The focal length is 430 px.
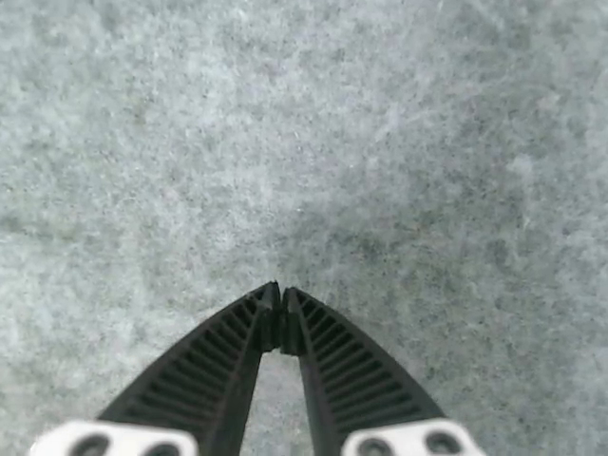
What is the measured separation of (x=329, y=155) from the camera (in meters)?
0.139

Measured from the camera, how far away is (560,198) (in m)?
0.132

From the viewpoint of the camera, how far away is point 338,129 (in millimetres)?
139

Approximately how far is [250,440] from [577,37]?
0.163 metres

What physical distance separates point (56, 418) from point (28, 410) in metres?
0.010

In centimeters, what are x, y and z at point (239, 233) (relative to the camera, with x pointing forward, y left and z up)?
(13.9, 2.4, -0.2)

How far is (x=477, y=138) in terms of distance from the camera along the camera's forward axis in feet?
0.444

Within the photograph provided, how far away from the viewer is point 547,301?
13.1 centimetres

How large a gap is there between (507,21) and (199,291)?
0.131 meters

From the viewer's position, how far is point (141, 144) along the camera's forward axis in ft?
0.473

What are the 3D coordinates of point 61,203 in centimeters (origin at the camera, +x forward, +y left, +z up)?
(14.5, 8.5, 0.8)

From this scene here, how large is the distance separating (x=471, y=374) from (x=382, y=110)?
87 millimetres

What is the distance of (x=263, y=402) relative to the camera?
0.135 m

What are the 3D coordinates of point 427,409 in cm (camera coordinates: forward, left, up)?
(8.3, -2.2, -3.5)

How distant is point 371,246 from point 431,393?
4.9 cm

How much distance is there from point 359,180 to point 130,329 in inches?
3.50

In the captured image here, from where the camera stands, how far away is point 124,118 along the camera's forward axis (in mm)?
145

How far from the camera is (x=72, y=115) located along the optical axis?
0.147 metres
